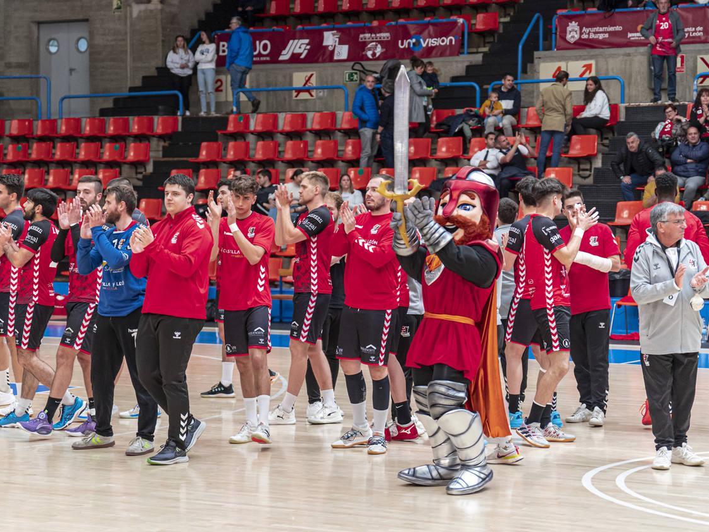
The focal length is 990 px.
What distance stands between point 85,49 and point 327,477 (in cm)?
1938

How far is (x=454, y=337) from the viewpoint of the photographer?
589cm

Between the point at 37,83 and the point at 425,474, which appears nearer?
the point at 425,474

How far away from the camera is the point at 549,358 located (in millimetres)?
7439

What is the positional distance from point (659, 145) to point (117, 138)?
37.1 ft

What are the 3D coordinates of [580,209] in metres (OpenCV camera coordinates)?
(1.60, -0.40, 7.07)

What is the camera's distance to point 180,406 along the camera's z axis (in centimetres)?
659

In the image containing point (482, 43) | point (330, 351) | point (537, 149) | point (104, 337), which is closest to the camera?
point (104, 337)

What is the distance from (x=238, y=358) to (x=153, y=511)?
6.54 feet

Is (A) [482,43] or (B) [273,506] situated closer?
(B) [273,506]

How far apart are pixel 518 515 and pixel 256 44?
17.5 metres

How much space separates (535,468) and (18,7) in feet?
67.9

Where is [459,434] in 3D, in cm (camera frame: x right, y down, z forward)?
(62, 99, 587)

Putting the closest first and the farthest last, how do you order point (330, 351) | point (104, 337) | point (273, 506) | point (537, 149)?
point (273, 506) < point (104, 337) < point (330, 351) < point (537, 149)

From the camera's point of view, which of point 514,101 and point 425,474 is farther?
point 514,101

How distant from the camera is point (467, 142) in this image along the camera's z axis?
17.3 meters

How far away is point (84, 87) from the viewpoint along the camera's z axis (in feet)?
77.5

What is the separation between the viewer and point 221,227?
7.51 m

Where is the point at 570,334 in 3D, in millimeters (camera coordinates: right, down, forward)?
(1770, 559, 8176)

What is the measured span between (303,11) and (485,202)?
17.1 m

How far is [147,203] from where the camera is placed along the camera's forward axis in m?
18.7

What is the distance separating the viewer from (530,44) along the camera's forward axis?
756 inches

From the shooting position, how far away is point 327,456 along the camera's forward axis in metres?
6.98
